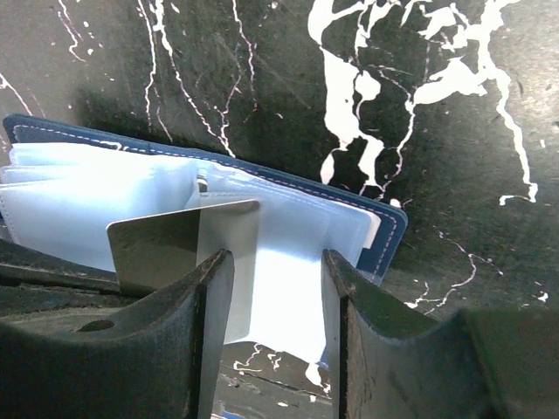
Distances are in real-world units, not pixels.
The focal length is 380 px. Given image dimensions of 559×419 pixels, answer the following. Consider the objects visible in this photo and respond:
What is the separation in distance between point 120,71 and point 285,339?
139 millimetres

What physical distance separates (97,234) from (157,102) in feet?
0.18

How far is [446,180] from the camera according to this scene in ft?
0.40

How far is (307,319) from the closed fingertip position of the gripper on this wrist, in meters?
0.05

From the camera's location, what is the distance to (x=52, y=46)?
0.14 metres

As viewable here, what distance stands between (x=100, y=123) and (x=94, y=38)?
0.112 ft

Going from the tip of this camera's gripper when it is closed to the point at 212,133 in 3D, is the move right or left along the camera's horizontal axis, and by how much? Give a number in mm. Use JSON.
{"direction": "left", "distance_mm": 23}

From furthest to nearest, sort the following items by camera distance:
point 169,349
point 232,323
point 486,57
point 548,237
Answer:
1. point 232,323
2. point 548,237
3. point 486,57
4. point 169,349

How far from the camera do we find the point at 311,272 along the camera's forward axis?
0.521ft

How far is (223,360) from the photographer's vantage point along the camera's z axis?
0.778 feet

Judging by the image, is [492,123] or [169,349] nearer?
[169,349]

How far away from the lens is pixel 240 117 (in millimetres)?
135

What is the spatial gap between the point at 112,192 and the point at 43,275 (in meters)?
0.04

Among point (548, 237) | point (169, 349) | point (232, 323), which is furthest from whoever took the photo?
point (232, 323)

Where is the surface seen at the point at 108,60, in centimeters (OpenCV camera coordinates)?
(-6.2, -5.4, 14.0)

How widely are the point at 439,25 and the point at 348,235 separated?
7.5 centimetres

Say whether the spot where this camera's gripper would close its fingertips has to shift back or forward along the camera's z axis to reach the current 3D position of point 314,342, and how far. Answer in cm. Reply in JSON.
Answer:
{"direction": "forward", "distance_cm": 3.7}

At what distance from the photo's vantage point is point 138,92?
14.4 cm

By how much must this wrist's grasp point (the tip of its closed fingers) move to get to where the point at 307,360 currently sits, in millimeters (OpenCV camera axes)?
(17, 59, 46)

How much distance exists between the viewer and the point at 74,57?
0.471ft

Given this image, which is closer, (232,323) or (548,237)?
(548,237)

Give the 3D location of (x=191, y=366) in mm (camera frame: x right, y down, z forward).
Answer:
(-20, 37, 89)

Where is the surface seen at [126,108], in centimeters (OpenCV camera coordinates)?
(-6.0, -3.9, 15.0)

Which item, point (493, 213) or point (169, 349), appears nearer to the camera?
point (169, 349)

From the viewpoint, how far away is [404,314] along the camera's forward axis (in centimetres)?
8.0

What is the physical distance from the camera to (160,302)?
9.2 cm

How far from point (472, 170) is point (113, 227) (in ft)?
0.38
